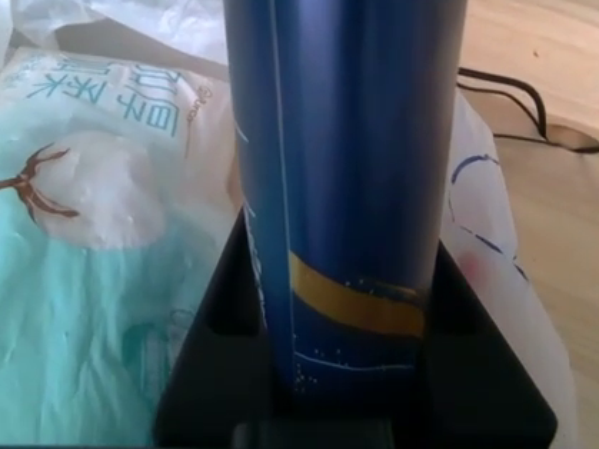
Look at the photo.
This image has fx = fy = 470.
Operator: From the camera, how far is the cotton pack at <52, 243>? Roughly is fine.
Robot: 0.11 metres from the camera.
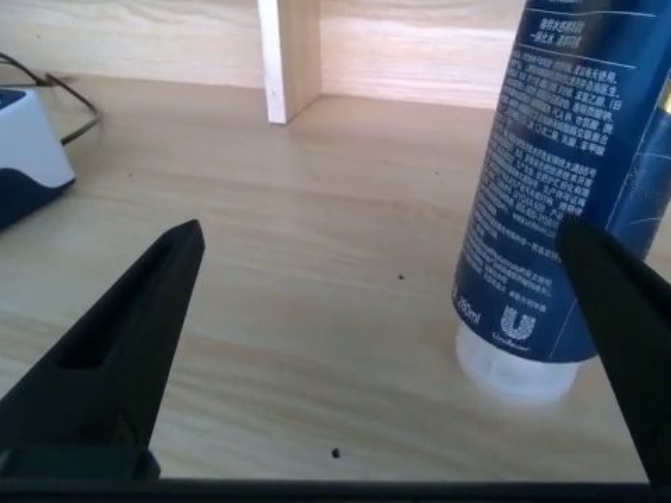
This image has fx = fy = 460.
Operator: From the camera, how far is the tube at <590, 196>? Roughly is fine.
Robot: 0.13 metres from the camera.
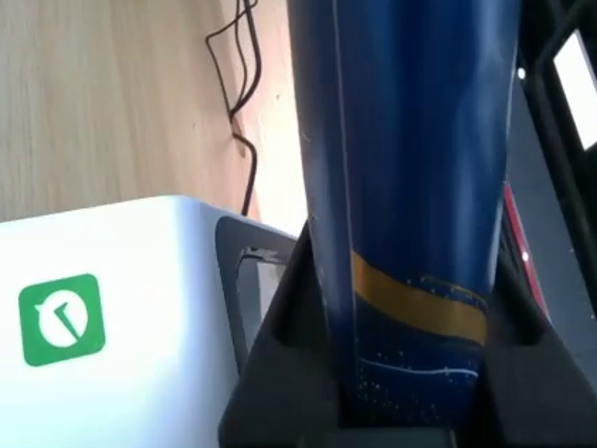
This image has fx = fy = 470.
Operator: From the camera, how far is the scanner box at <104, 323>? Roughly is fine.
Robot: 0.12 metres from the camera.
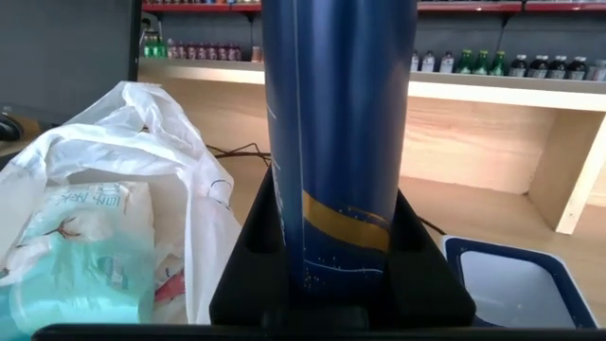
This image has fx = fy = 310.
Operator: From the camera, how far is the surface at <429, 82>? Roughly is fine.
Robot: 0.39 metres from the camera.
